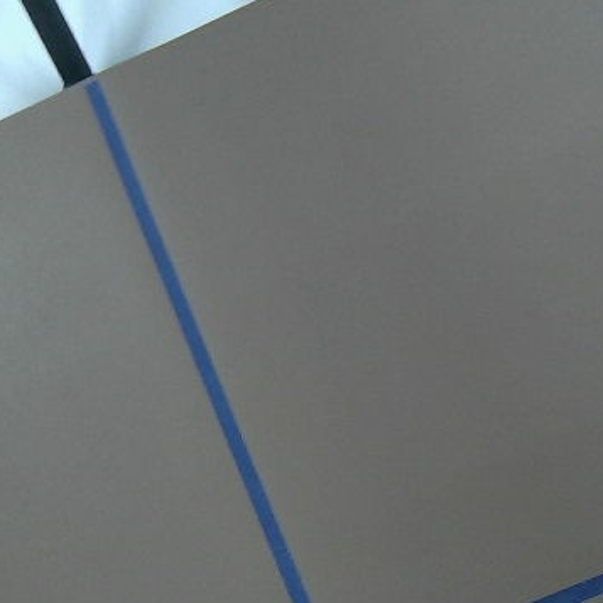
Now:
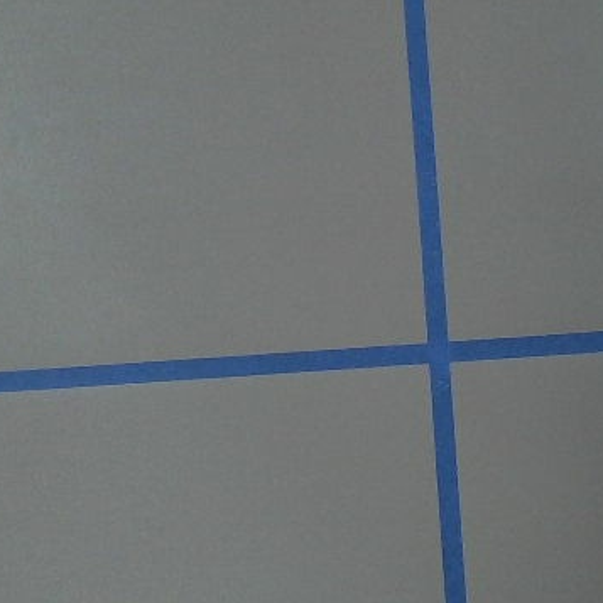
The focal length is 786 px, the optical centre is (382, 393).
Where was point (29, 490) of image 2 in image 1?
out of view
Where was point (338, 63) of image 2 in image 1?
[182, 476]
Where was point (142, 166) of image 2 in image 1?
out of view
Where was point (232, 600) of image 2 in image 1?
out of view
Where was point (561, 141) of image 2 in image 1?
[376, 482]
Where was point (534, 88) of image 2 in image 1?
[341, 446]
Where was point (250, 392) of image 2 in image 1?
out of view
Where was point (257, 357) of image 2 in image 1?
out of view
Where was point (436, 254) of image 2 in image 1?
out of view
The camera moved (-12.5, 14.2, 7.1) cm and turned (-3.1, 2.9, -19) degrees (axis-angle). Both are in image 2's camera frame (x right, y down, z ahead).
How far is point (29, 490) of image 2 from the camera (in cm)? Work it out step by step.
Same point in image 1: out of view, so can't triangulate
Depth by eye ≈ 38.1 cm
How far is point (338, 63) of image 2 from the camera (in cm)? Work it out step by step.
Same point in image 1: (182, 476)
Lens distortion: small
Corrected for the turn = (182, 476) rotated by (3.1, -2.9, 19) degrees = (131, 358)
Parallax in y = 358 - 63 = 295 px
Pixels from centre = 358 - 393 = -35 px
Depth = (focal length × move down - pixels from centre × move ahead) / parallax = (786 × 14.2 - (-35) × 7.1) / 295 = (11161.2 - (-248.5)) / 295 = 11409.7 / 295 = 38.7 cm
